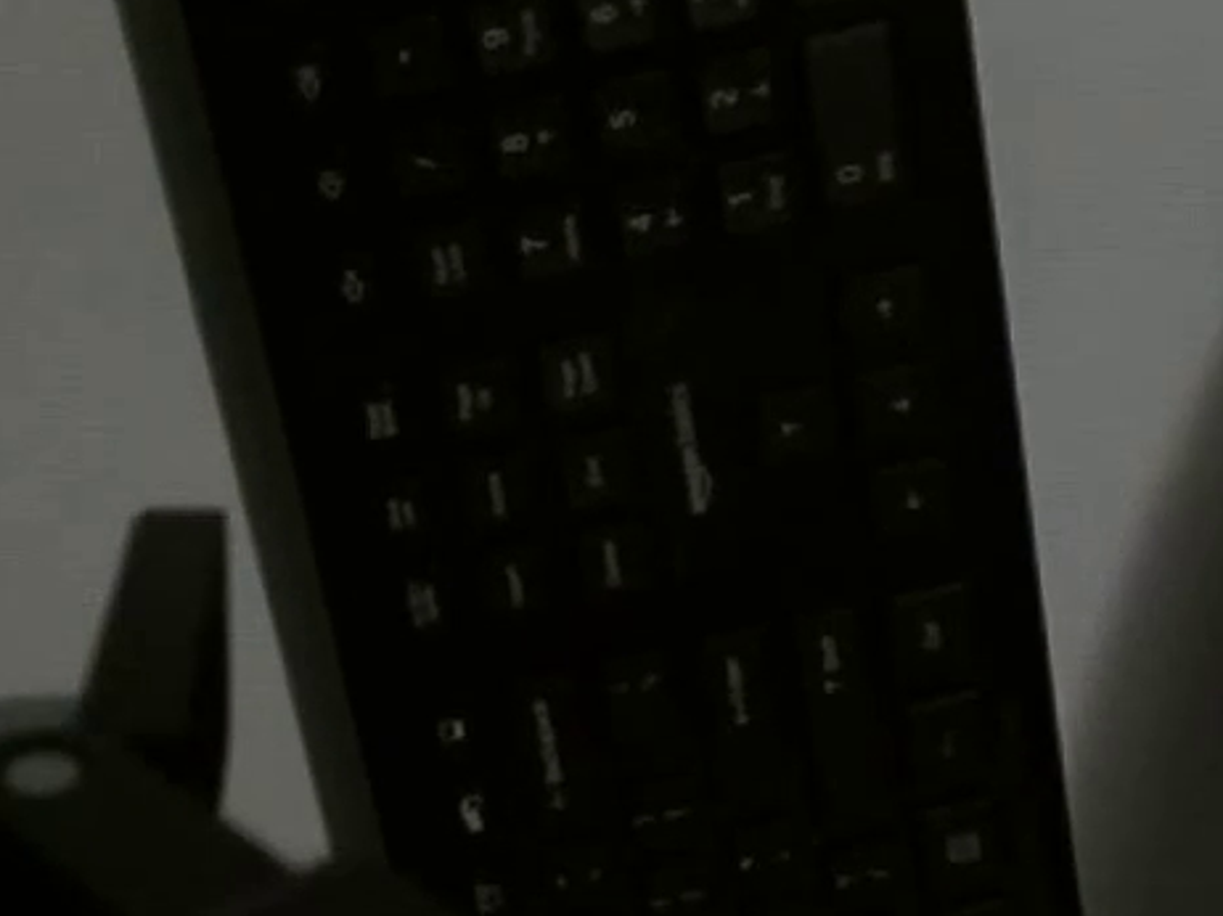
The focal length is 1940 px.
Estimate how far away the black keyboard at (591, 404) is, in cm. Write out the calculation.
Actual size ≈ 14.9 cm
Opposite edges: (240, 449), (1007, 351)
Size in pixels = √((1007 - 240)² + (449 - 351)²) = 773 px
Distance from the camera = focal length · actual size / size in pixels = 1940 · 14.9 / 773 = 37.4 cm
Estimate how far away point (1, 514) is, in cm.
39.9
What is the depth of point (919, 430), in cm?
37.0
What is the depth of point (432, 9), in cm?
34.4
